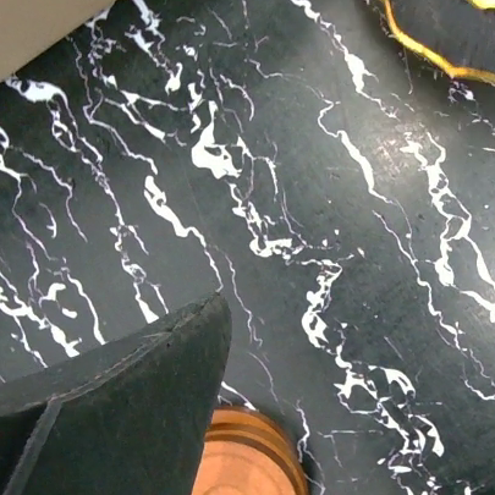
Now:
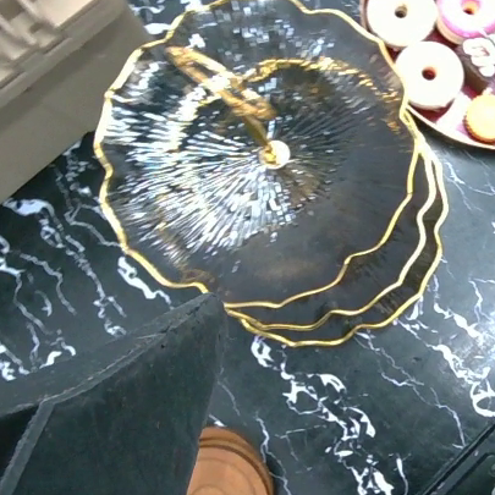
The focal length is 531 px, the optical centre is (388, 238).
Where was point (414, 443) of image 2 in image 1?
[491, 472]
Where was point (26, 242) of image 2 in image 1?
[31, 138]
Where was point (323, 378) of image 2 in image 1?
[388, 373]
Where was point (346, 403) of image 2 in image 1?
[413, 410]
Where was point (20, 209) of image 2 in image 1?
[26, 93]
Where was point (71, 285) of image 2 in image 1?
[83, 203]
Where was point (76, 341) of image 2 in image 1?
[84, 276]
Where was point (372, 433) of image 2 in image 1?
[439, 451]
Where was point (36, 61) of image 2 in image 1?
out of view
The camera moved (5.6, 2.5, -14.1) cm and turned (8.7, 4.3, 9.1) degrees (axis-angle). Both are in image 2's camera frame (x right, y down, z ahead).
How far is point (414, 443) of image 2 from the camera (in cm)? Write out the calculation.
In image 1: (491, 472)
Lens distortion: small
With the camera's turn undone = (491, 472) rotated by (-8.7, -4.3, -9.1) degrees = (501, 553)
Shift in y = 553 - 443 = 110 px
Pixels from centre = 553 - 238 = 315 px
Depth = (focal length * move down - pixels from centre * move ahead) / shift = (531 * 2.5 - 315 * (-14.1)) / 110 = (1327.5 - (-4441.5)) / 110 = 5769 / 110 = 52.4 cm
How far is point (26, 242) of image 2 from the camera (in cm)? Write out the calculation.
In image 1: (31, 138)
Lens distortion: too large to triangulate
Depth: about 52.1 cm
